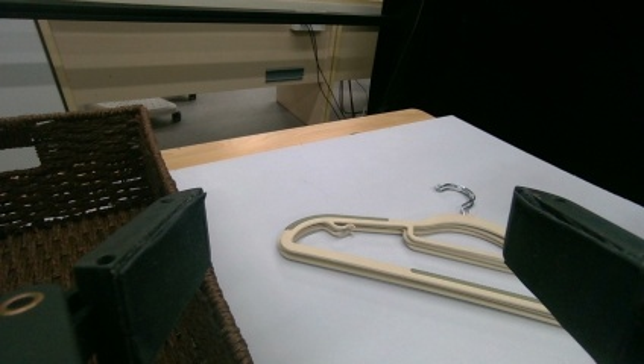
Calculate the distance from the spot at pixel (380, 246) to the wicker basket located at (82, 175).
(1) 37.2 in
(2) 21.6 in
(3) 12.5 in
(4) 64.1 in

(3) 12.5 in

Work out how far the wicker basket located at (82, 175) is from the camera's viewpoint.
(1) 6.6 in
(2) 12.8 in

(2) 12.8 in

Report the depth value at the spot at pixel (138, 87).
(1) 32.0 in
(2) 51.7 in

(2) 51.7 in

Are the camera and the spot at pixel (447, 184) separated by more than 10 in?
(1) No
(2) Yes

(2) Yes

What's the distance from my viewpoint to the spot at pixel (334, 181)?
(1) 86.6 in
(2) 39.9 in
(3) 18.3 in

(3) 18.3 in

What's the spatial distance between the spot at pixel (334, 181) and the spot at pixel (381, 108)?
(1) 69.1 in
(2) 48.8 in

(2) 48.8 in

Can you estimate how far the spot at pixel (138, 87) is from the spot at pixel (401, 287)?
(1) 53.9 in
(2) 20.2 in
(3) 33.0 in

(1) 53.9 in

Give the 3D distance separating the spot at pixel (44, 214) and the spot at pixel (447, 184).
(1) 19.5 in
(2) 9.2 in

(1) 19.5 in

